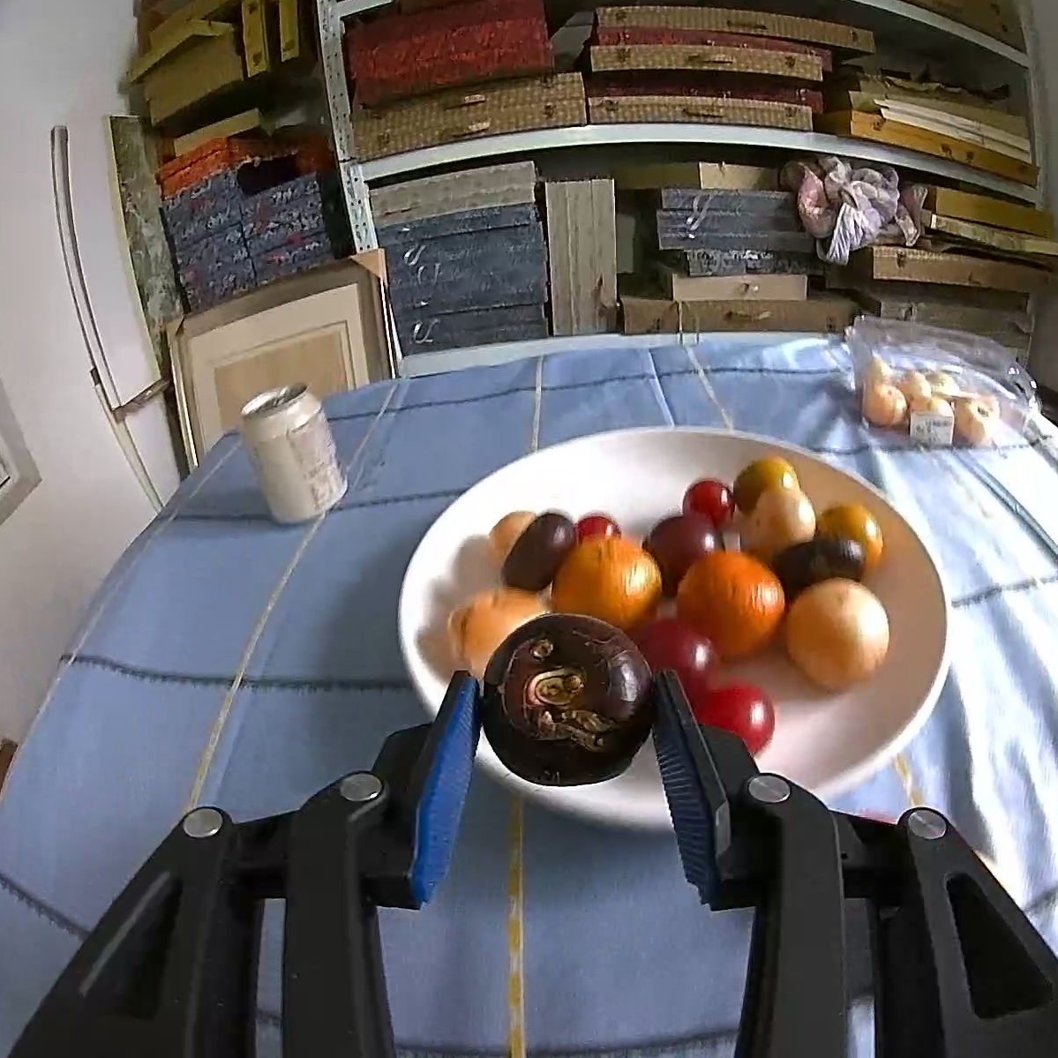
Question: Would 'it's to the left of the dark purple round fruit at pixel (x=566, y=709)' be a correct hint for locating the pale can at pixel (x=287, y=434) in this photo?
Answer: yes

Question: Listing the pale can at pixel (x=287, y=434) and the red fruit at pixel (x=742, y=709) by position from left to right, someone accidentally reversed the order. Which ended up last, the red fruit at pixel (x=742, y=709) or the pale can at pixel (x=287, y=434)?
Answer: the pale can

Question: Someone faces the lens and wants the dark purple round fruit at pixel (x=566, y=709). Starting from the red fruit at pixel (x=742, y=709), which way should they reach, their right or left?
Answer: right

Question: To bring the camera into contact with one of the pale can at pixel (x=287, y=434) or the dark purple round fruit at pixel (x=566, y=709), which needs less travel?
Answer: the dark purple round fruit

